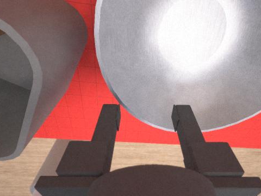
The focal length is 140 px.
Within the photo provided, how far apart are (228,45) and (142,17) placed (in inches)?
3.72

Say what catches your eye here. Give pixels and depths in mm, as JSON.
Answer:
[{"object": "bowl", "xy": [203, 56], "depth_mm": 152}, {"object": "bin", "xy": [12, 72], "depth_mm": 172}]

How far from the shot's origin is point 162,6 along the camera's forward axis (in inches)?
5.03

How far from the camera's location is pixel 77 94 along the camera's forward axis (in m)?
0.191

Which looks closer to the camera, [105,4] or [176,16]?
[105,4]

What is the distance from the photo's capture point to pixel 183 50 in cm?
15.0

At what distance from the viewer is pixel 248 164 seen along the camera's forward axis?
4.769 feet

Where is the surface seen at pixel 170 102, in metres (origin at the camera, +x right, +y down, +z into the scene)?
(0.045, 0.005, 0.160)

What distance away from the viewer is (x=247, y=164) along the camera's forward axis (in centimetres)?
144.8

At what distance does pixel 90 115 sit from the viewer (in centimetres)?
21.1

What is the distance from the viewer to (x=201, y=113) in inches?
6.04

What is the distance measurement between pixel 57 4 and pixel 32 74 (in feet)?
0.305

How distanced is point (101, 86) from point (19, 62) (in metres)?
0.089

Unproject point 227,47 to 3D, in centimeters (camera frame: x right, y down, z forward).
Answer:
(10.2, -5.3, 14.4)

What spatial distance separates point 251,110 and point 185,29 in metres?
0.102

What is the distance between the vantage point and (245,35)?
0.132m
